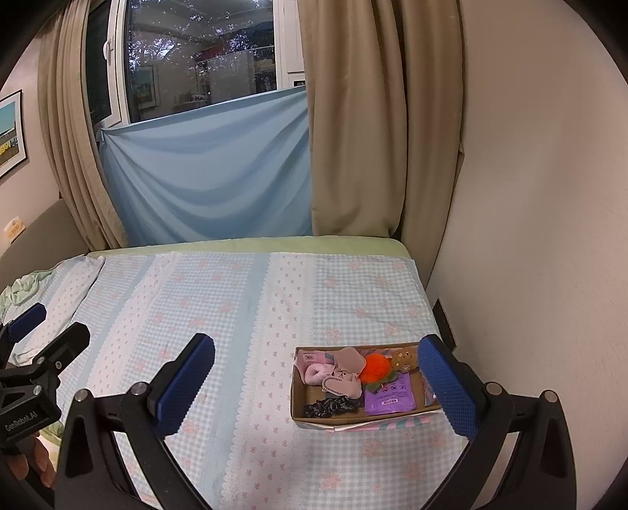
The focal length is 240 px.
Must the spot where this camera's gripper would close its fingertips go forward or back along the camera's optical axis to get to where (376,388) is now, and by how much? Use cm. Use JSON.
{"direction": "forward", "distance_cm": 33.1}

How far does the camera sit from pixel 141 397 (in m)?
0.06

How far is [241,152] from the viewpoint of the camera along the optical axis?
3.173 feet

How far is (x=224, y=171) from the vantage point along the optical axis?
3.351 ft

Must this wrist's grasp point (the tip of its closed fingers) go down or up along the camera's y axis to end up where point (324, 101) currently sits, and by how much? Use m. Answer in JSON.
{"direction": "up", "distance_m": 0.562}

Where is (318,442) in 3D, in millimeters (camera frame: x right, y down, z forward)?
(7, 394, 432)

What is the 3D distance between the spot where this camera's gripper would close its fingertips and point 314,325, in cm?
57.1

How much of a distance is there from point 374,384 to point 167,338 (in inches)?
24.64

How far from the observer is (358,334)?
2.132 feet

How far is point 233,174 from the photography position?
1034mm

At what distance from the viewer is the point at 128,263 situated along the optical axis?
3.024ft

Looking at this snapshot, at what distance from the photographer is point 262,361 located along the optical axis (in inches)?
23.57

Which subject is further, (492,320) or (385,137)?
(385,137)

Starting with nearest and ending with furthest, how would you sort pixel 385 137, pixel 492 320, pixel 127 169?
pixel 492 320, pixel 385 137, pixel 127 169

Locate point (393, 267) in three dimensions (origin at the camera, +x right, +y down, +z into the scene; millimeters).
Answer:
(281, 9, 847)

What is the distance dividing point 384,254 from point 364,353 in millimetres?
496

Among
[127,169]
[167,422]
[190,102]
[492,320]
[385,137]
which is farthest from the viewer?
[127,169]

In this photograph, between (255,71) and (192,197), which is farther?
(192,197)

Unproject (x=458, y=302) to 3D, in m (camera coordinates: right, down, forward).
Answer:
(0.541, 0.140, 0.792)

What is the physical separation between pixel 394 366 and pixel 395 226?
647 millimetres

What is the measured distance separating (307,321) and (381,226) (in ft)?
1.69

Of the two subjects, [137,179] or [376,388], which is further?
[137,179]

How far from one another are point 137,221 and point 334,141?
1.22 meters

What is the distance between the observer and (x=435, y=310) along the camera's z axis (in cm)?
98.7

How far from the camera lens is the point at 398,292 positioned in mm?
755

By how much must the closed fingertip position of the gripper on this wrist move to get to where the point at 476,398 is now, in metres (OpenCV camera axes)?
(0.054, 0.009, -0.070)

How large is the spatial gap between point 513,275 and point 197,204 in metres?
1.36
